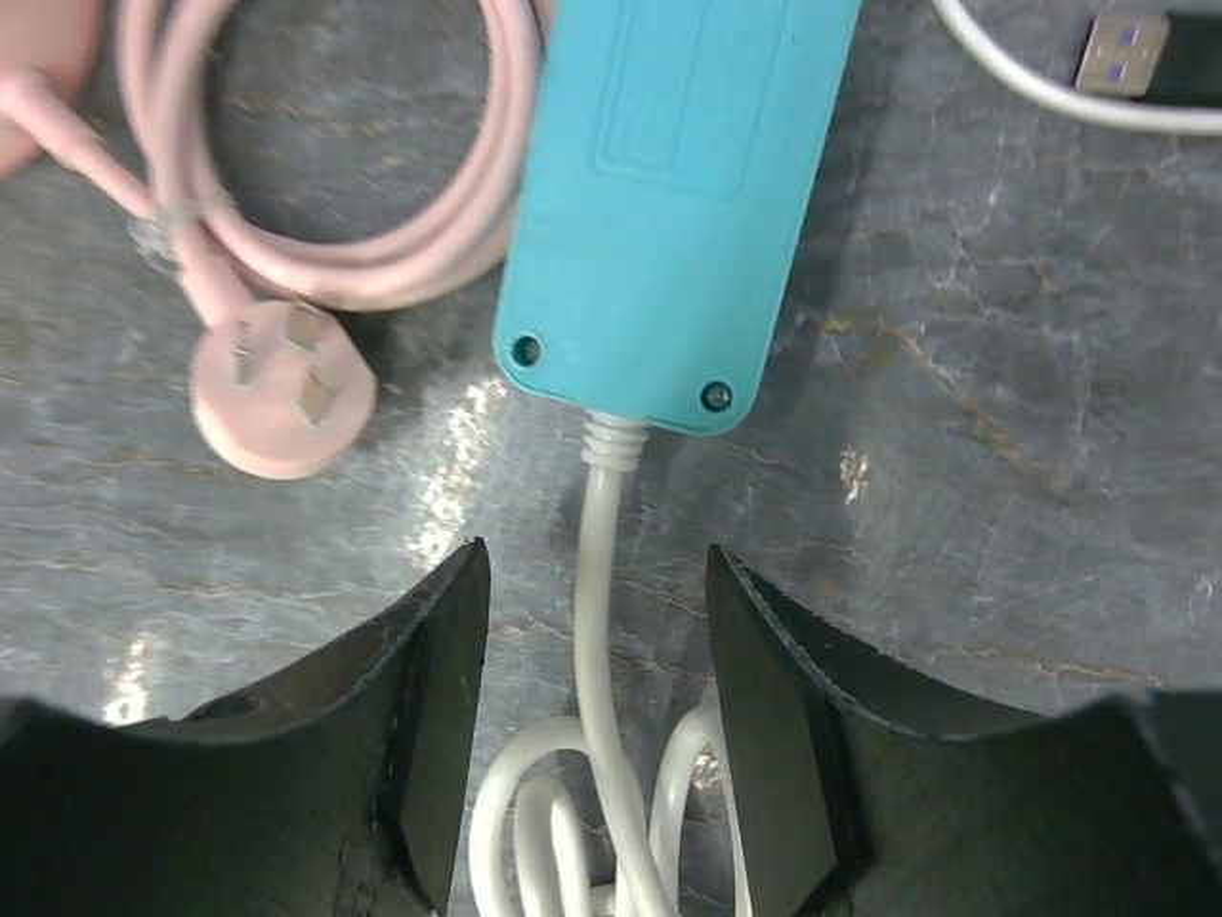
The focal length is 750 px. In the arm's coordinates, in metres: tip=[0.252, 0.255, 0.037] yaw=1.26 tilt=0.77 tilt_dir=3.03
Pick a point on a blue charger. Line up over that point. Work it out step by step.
Blue charger: at (684, 113)
Where the gripper would land: (602, 558)
Gap right in the picture ≈ 0.017 m
Gap up in the picture ≈ 0.081 m
Picture right, in the arm's axes = (cos(yaw), sin(yaw)) = (cos(1.26), sin(1.26)) = (0.306, 0.952)
Picture up, in the arm's axes = (-sin(yaw), cos(yaw)) = (-0.952, 0.306)
Move = gap right × picture right + gap up × picture up = 0.017 × (0.306, 0.952) + 0.081 × (-0.952, 0.306) = (-0.072, 0.041) m
Target = tip + move = (0.252, 0.255) + (-0.072, 0.041) = (0.180, 0.296) m
Length of the move = √((-0.072)² + 0.041²) = 0.083 m
Lined up before the move (within 0.02 m)? 0.083 ≥ 0.02, so no
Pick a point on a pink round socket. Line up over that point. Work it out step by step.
Pink round socket: at (281, 383)
Where the gripper would land: (602, 558)
Gap right in the picture ≈ -0.067 m
Gap up in the picture ≈ 0.035 m
Picture right, in the arm's axes = (cos(yaw), sin(yaw)) = (cos(1.26), sin(1.26)) = (0.306, 0.952)
Picture up, in the arm's axes = (-sin(yaw), cos(yaw)) = (-0.952, 0.306)
Move = gap right × picture right + gap up × picture up = -0.067 × (0.306, 0.952) + 0.035 × (-0.952, 0.306) = (-0.054, -0.053) m
Target = tip + move = (0.252, 0.255) + (-0.054, -0.053) = (0.198, 0.202) m
Length of the move = √((-0.054)² + (-0.053)²) = 0.076 m
Lined up before the move (within 0.02 m)? 0.076 ≥ 0.02, so no
